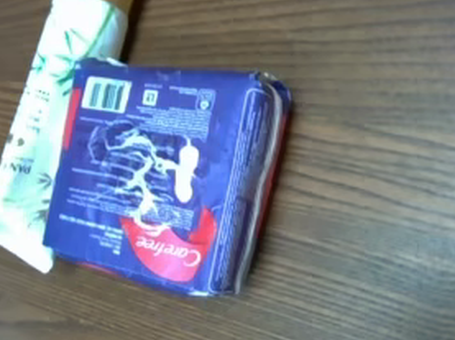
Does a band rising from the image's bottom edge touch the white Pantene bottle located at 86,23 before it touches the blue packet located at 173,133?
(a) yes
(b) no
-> (b)
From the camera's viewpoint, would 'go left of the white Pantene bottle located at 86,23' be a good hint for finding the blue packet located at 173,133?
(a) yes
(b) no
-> (b)
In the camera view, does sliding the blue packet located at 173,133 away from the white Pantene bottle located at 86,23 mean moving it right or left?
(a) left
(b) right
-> (b)
